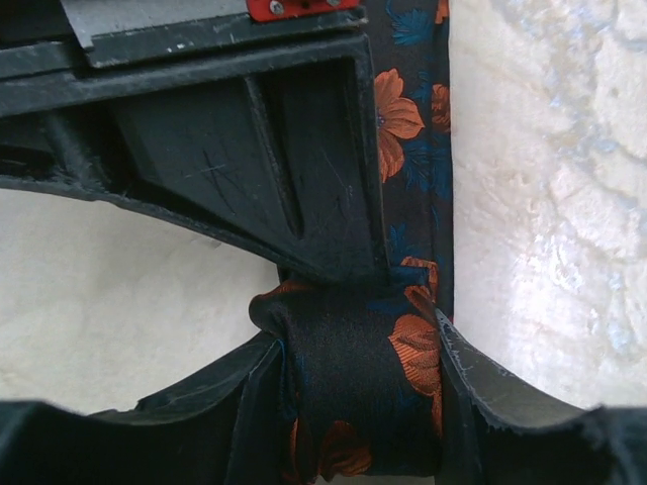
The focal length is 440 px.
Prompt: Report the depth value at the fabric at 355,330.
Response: 4.5 inches

